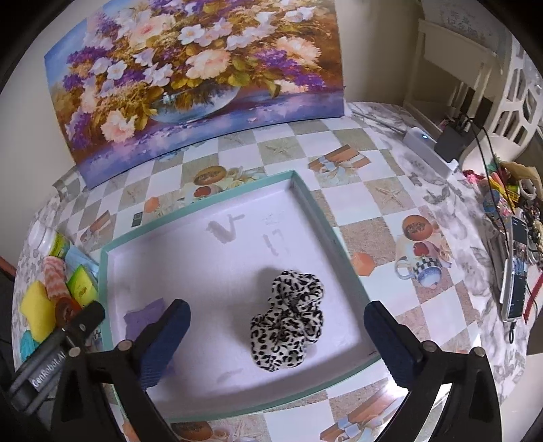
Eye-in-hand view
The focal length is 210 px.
[INFO] the teal-rimmed tray at pixel (323, 223) depth value (millimetres): 222
[INFO] can see the worktop: yep
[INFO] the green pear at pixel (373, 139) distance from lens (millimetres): not in this picture
[INFO] leopard scrunchie pixel: (288, 328)
[INFO] more distant of the spot at pixel (352, 378) / the spot at pixel (195, 231): spot at pixel (195, 231)
[INFO] camera depth of the spot at pixel (241, 199) (millimetres): 260
